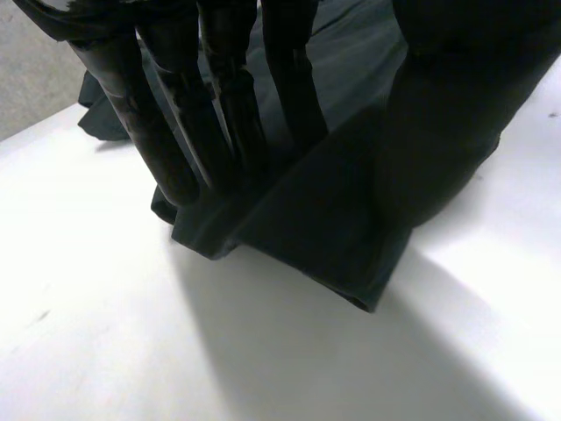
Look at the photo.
Pixel (32, 137) is how far from the camera?
56.7 centimetres
What is the depth value of pixel (62, 82)?
62.7 centimetres
I'm checking: pixel (2, 108) further than 150 centimetres from the camera?
no
What's the depth of pixel (61, 132) in this frame?
54.8 centimetres
How far is pixel (21, 139) from me, looking through this camera?
57.8 centimetres
Now find how far pixel (32, 137) is from pixel (62, 82).
13.1 centimetres
how far away is pixel (42, 40) from the camera in this shot
58.9 centimetres
